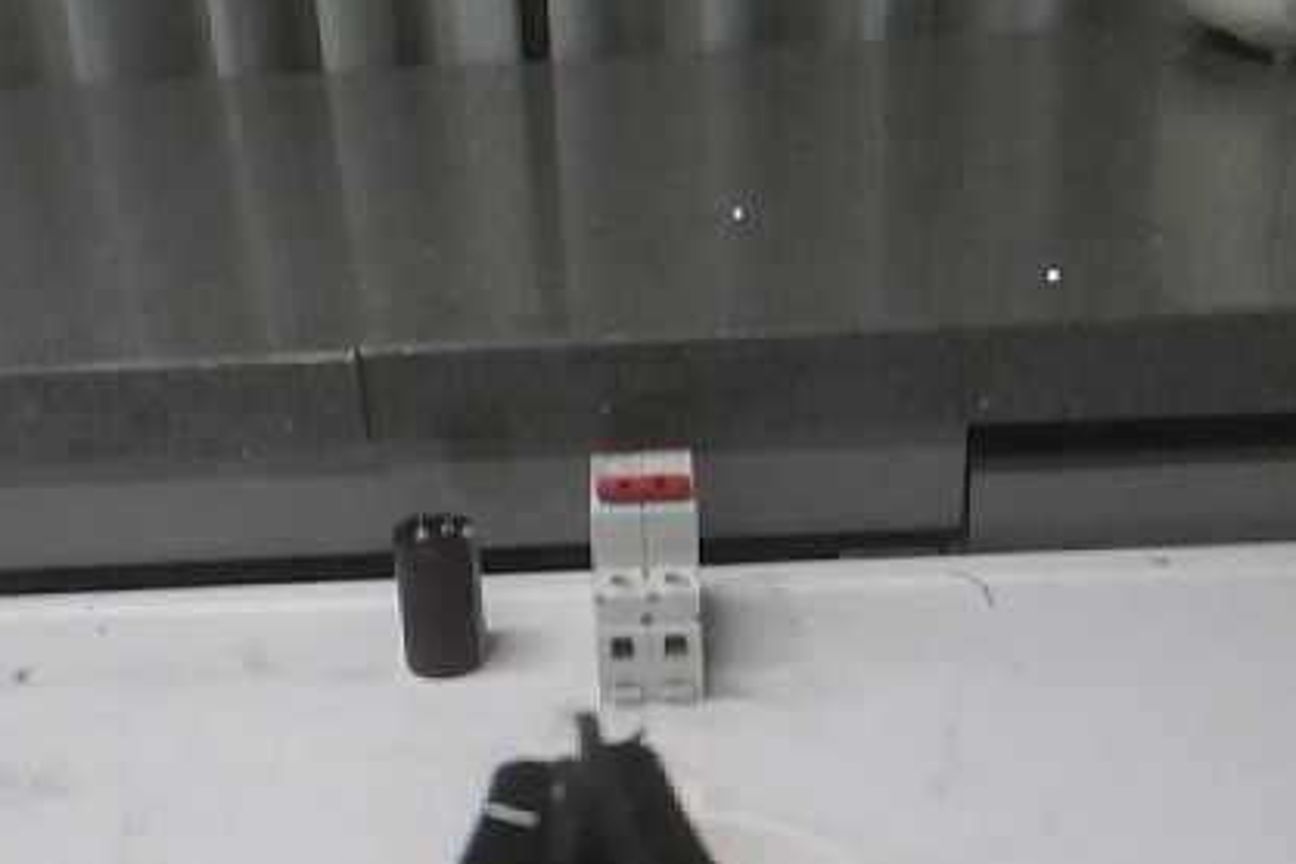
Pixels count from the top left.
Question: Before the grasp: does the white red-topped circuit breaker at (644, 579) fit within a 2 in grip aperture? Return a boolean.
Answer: true

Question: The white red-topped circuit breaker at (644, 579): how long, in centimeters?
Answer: 8.4 cm

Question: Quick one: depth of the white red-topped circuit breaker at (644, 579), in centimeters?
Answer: 50.5 cm

